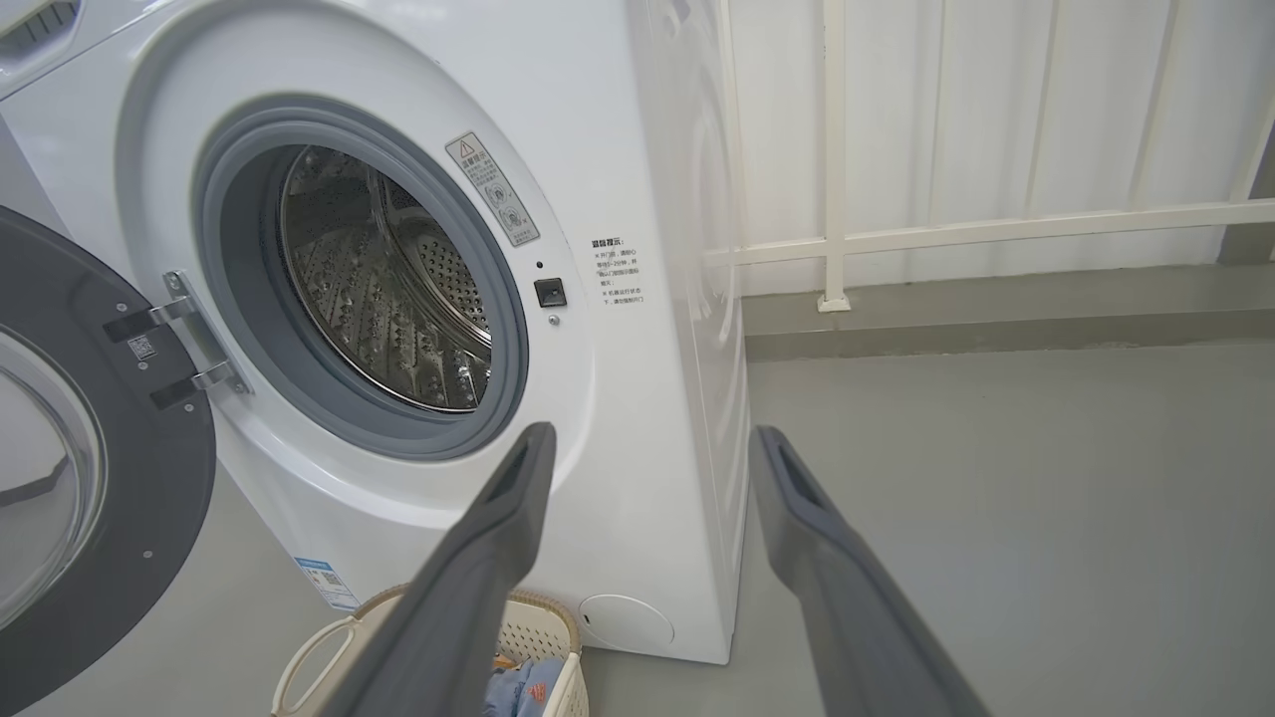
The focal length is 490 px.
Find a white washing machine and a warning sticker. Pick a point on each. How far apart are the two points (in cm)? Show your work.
White washing machine: at (449, 205), depth ≈ 34.4 cm
Warning sticker: at (466, 150), depth ≈ 32.3 cm
Difference across the image ≈ 3.5 cm
Depth difference = 34.4 - 32.3 = 2.1 cm
Total distance = sqrt(difference across the image^2 + depth difference^2) = sqrt(3.5^2 + 2.1^2) = 4.1 cm
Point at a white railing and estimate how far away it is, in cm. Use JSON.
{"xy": [1060, 227], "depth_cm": 89.0}
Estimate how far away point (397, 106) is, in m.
0.320
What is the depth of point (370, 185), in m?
0.651
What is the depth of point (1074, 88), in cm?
80.4
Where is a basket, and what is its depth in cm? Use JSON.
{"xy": [538, 628], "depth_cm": 50.8}
